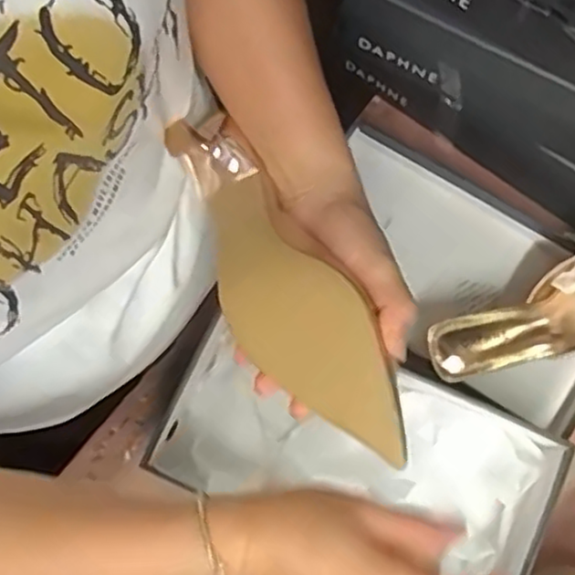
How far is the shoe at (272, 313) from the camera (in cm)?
41.1
